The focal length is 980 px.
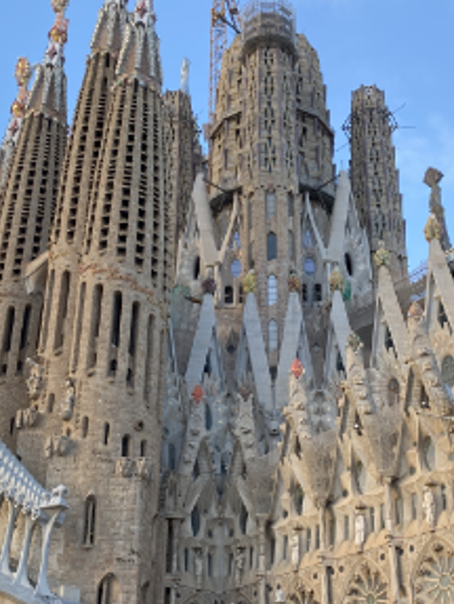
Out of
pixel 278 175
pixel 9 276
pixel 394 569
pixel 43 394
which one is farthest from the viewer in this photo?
pixel 278 175

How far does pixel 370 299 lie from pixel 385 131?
18812 mm

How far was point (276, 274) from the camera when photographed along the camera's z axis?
5967 centimetres

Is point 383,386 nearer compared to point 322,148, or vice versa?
point 383,386

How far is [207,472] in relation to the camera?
4579cm

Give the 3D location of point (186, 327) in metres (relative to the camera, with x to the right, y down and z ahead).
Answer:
(-2.38, 1.47, 57.48)

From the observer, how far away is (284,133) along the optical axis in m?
63.9

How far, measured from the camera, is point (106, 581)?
38879mm

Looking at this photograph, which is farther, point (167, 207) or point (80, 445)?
point (167, 207)

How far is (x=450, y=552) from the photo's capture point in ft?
115

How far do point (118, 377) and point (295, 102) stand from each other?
102ft

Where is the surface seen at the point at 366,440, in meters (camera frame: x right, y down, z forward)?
(5.71, 5.67, 39.74)

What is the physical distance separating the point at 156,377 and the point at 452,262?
16.9 metres

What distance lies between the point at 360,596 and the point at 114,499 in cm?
1067

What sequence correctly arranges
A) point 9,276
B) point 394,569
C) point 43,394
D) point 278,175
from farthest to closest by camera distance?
point 278,175, point 9,276, point 43,394, point 394,569

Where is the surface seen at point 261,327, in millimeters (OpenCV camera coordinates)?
(2045, 1479, 57582)

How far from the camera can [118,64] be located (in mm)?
53074

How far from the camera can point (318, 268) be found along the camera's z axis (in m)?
62.3

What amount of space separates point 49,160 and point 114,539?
86.5 feet

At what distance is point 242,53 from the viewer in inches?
2729

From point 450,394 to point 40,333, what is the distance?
2083 cm

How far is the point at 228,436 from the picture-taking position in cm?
4920

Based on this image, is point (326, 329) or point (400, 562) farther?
point (326, 329)
